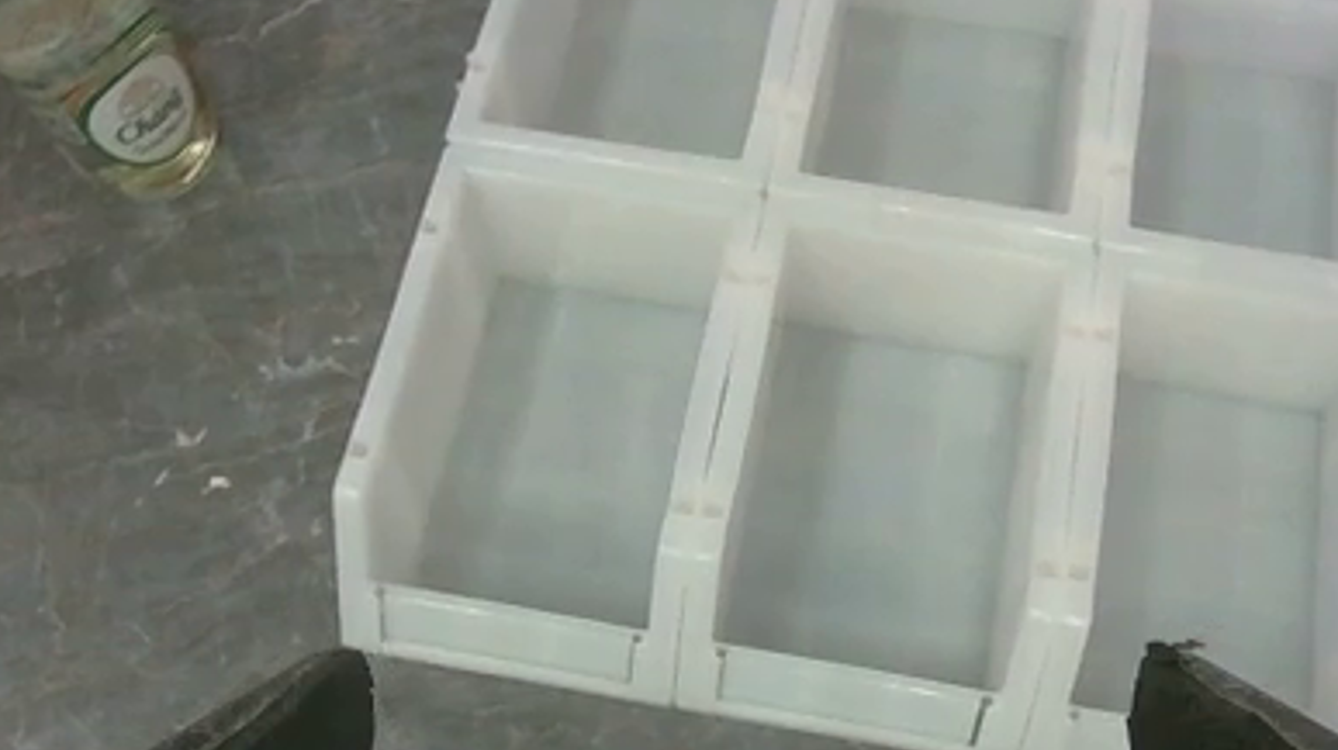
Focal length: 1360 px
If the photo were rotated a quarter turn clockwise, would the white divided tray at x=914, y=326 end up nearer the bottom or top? bottom
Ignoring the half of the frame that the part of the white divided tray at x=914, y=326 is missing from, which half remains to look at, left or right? right
